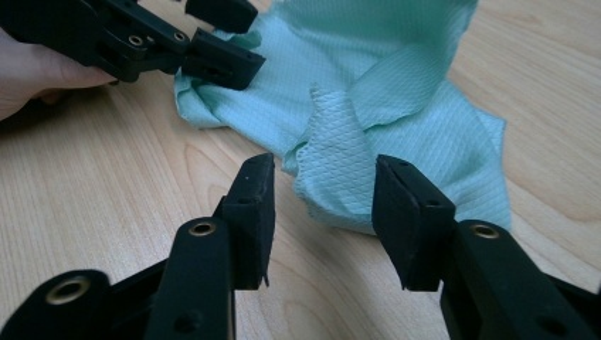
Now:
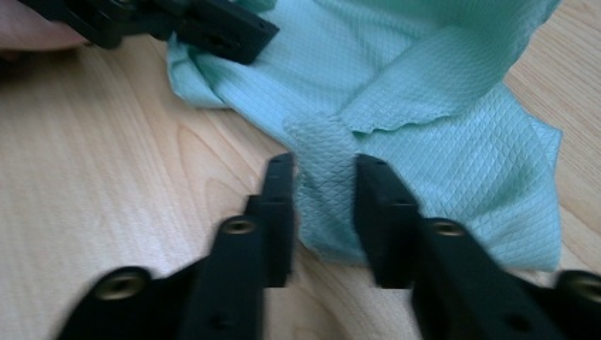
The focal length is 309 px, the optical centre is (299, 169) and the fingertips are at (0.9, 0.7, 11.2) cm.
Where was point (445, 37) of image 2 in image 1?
[405, 53]
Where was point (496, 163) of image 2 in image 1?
[451, 152]
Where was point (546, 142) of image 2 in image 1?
[492, 130]
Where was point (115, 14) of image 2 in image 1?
[133, 56]
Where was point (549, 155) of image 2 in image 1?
[494, 140]
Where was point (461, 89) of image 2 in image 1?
[418, 93]
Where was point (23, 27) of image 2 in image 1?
[69, 71]
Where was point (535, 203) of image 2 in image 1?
[480, 177]
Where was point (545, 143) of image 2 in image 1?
[491, 131]
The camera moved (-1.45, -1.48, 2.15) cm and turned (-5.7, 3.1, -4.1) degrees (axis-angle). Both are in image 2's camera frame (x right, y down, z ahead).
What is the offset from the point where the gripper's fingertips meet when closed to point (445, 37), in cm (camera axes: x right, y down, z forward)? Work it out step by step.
In image 1: (405, 53)
Lens distortion: small
With the camera's turn undone = (405, 53) rotated by (5.7, -3.1, 4.1) degrees = (400, 27)
Shift in x = 400 - 445 = -45 px
Pixels from centre = 400 - 299 = 101 px
Depth = (focal length × move right - pixels from centre × move ahead) / shift = (309 × (-1.45) - 101 × 2.15) / (-45) = (-448.05 - 217.15) / (-45) = -665.2 / (-45) = 14.8 cm
Right of the camera = (x - centre x) × depth / focal length = (445 - 299) × 14.8 / 309 = 7.0 cm
Down from the camera = (y - centre y) × depth / focal length = (37 - 169) × 14.8 / 309 = -6.3 cm
From the fingertips = (right, down, depth) - fingertips = (7.0, -6.3, 14.8) - (0.9, 0.7, 11.2) = (6.1, -7.0, 3.6) cm
Would the fingertips close on that exact spot? no
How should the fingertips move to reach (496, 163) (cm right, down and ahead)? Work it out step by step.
In image 1: (451, 152)
Lens distortion: small
With the camera's turn undone = (451, 152) rotated by (5.7, -3.1, 4.1) degrees = (434, 132)
Shift in x = 434 - 496 = -62 px
Pixels from centre = 434 - 299 = 135 px
Depth = (focal length × move right - pixels from centre × move ahead) / shift = (309 × (-1.45) - 135 × 2.15) / (-62) = (-448.05 - 290.25) / (-62) = -738.3 / (-62) = 11.9 cm
Right of the camera = (x - centre x) × depth / focal length = (496 - 299) × 11.9 / 309 = 7.6 cm
Down from the camera = (y - centre y) × depth / focal length = (163 - 169) × 11.9 / 309 = -0.2 cm
From the fingertips = (right, down, depth) - fingertips = (7.6, -0.2, 11.9) - (0.9, 0.7, 11.2) = (6.7, -0.9, 0.7) cm
Would the fingertips close on that exact spot? no
